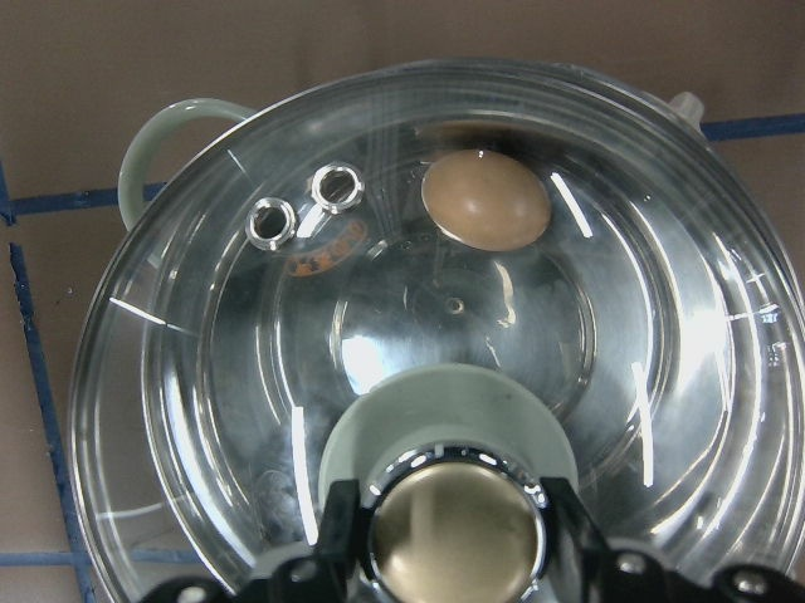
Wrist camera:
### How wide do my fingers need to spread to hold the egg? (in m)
0.060 m

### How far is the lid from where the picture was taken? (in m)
0.224 m

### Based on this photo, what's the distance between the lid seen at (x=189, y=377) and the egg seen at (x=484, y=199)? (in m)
0.138 m

